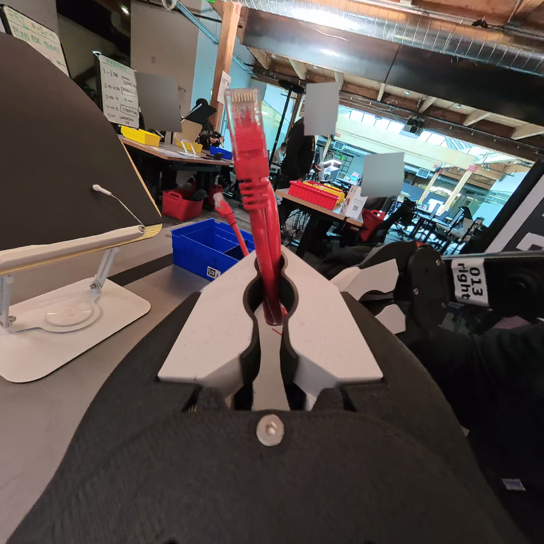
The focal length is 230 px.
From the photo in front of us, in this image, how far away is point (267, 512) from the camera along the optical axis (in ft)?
0.128

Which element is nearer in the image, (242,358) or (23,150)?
(242,358)

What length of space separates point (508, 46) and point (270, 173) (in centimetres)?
360.4

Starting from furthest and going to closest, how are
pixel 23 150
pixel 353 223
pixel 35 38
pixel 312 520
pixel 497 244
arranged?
pixel 353 223, pixel 35 38, pixel 497 244, pixel 23 150, pixel 312 520

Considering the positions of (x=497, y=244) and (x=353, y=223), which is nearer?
(x=497, y=244)

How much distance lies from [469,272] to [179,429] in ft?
0.780

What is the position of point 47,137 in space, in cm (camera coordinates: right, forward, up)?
(-33.7, 34.3, 20.2)

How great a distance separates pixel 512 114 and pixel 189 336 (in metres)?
4.975

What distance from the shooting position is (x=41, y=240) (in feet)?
0.961

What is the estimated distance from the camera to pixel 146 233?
0.434 meters

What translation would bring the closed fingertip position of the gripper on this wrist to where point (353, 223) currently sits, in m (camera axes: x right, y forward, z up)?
(0.635, 1.629, 0.366)

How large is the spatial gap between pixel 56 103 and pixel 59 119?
0.035 m

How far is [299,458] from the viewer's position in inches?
1.77

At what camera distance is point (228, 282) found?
3.94 inches

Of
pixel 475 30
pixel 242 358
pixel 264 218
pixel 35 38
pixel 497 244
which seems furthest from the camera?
pixel 475 30

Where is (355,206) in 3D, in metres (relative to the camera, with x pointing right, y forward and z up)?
(0.662, 1.817, 0.520)

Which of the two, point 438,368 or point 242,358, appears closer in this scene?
point 242,358

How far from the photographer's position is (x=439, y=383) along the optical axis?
36.3 cm

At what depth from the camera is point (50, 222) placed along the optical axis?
308 millimetres

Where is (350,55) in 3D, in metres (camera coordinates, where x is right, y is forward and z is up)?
(1.174, 3.407, 3.237)

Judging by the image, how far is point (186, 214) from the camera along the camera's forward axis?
2.759 m

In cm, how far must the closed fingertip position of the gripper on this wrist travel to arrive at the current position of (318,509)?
12.6

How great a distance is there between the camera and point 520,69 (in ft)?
8.492

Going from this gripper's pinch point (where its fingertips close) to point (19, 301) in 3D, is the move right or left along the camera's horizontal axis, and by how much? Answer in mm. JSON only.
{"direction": "left", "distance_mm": 455}

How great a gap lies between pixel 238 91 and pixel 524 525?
41.8 cm

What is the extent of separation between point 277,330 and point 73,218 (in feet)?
1.405

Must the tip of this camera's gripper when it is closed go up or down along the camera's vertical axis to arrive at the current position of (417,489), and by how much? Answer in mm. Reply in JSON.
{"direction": "down", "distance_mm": 55}
